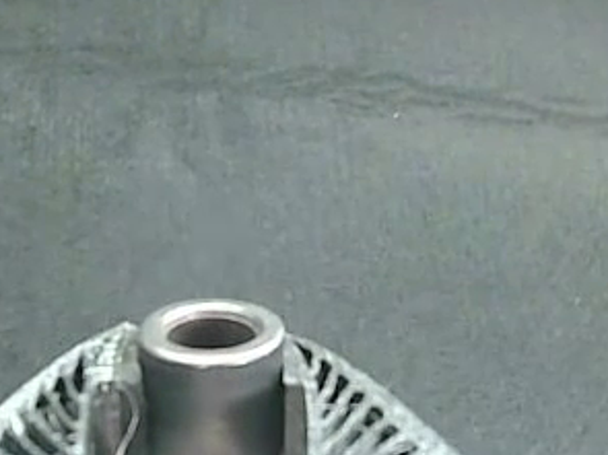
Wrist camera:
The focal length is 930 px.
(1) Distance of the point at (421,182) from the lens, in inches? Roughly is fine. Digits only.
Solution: 14
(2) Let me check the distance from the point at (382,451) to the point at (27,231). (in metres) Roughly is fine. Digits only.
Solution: 0.20
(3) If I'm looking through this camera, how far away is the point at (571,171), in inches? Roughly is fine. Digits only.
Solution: 15
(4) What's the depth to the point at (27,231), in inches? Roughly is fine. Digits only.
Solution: 11
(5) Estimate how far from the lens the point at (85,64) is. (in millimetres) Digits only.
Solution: 319
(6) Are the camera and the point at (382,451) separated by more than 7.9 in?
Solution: No.
